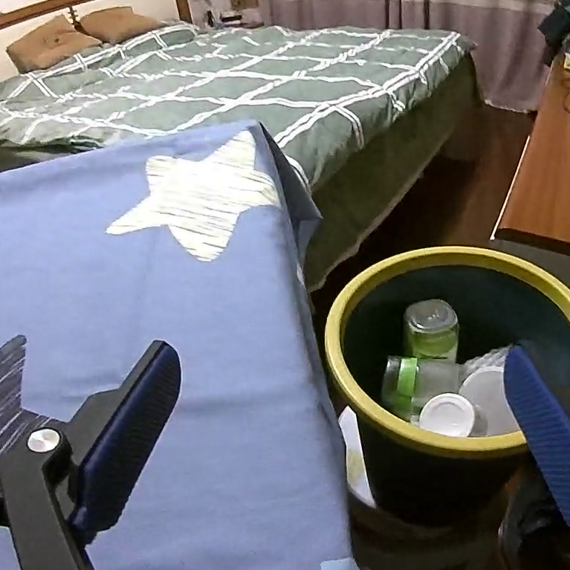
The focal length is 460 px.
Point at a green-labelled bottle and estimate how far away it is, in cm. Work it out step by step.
Position in the image: (429, 327)
Edge pixels: (428, 357), (432, 298)
Span in the image = √((432 − 428)² + (357 − 298)²) = 59 px
Physical span ≈ 6.2 cm
Depth = focal length × physical span ÷ span in the image = 460 × 6.2 ÷ 59 = 48.3 cm
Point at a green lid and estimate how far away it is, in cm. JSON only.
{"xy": [412, 381], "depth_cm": 40.9}
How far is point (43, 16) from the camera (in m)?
2.084
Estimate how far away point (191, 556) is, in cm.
17.8
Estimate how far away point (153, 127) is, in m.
1.214
